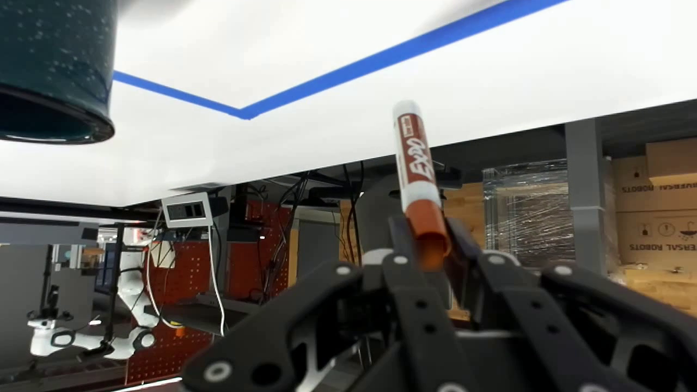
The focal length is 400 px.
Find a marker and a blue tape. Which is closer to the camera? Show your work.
Marker: pixel (420, 195), depth ≈ 16.9 cm
Blue tape: pixel (482, 22), depth ≈ 25.9 cm
Depths: 16.9 < 25.9
Closer: marker
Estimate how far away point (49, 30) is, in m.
0.164
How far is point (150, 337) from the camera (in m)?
2.406
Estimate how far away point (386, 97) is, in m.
0.388
